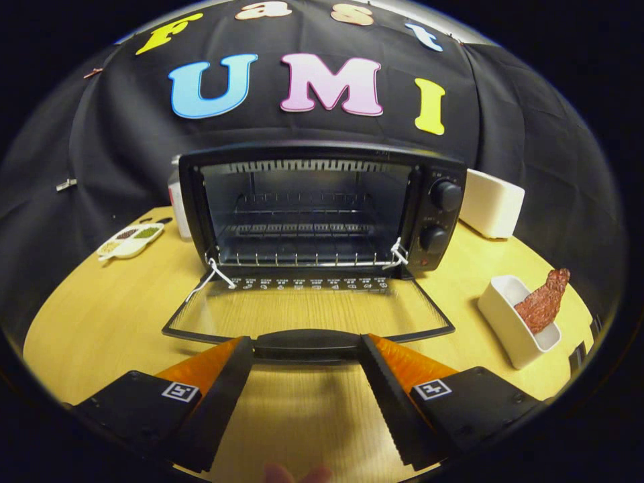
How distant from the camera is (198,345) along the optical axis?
17.9cm

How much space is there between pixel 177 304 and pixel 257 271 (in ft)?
0.405

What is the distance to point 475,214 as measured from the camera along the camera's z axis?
1.500 feet

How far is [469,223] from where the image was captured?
48.9 centimetres

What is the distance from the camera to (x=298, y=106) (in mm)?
577

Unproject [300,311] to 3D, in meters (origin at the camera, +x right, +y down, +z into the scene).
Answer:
(-0.023, 0.091, 0.235)

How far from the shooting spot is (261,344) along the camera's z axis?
0.138 m

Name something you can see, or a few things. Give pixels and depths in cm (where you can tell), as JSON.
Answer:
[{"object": "white dish", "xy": [509, 322]}, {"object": "door handle", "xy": [308, 343], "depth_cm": 14.2}, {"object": "food", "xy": [543, 302]}, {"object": "wooden table", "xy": [89, 322]}]

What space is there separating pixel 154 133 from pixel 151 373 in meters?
0.799

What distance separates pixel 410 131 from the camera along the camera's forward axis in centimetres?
67.2

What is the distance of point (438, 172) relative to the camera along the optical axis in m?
0.212

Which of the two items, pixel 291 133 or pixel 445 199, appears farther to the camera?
pixel 291 133

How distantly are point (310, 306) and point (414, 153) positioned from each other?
0.229m

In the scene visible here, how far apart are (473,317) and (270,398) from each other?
258mm

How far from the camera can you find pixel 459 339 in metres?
0.191

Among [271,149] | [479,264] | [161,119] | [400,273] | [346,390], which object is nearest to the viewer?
[346,390]

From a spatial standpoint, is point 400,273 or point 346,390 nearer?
point 346,390

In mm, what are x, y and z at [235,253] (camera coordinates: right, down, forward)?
(-115, 17, 277)
